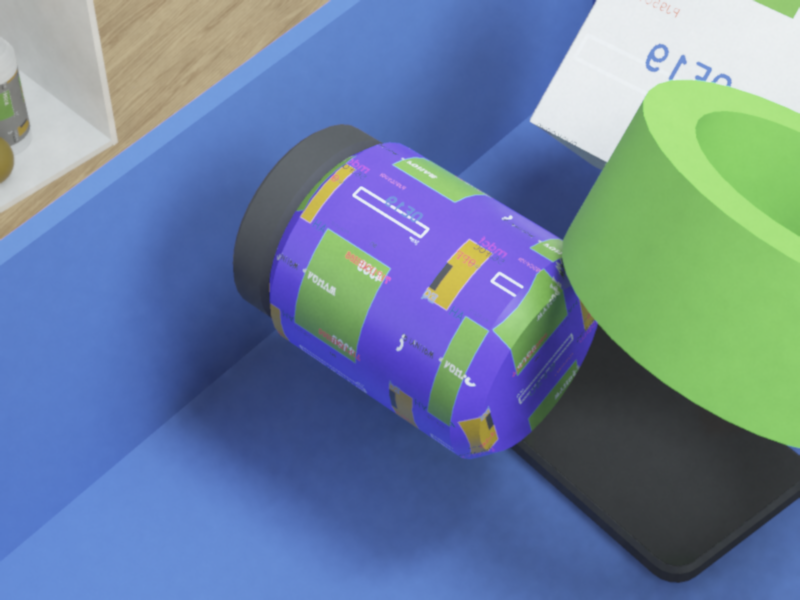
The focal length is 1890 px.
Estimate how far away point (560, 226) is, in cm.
72.2
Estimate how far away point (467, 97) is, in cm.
71.9
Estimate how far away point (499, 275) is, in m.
0.529
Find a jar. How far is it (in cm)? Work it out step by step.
Location: (413, 288)
Edge pixels: (262, 182), (567, 385)
Span in the image = √((567 − 262)² + (385 − 182)²) = 366 px
Actual span ≈ 11.0 cm
Depth = focal length × actual span ÷ span in the image = 1890 × 11.0 ÷ 366 = 56.8 cm
